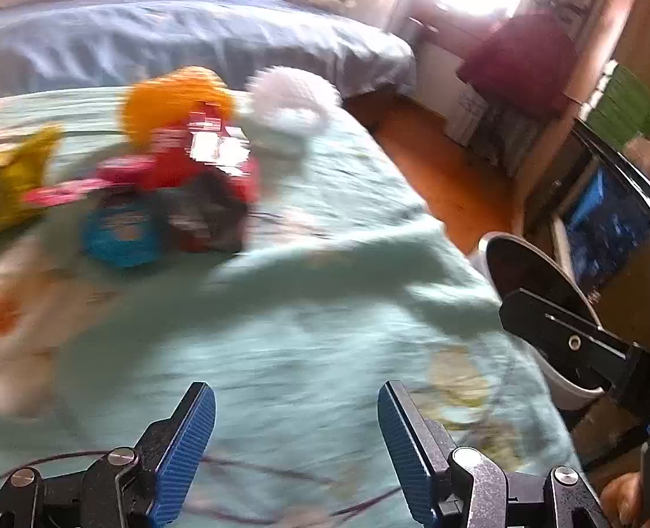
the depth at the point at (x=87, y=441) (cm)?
9.7 cm
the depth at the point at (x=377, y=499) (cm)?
11.9 cm
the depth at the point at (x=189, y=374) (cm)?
13.3 cm
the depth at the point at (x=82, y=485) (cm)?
5.4 cm
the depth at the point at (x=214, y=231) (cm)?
17.3 cm
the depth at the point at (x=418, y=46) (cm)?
208.4 cm
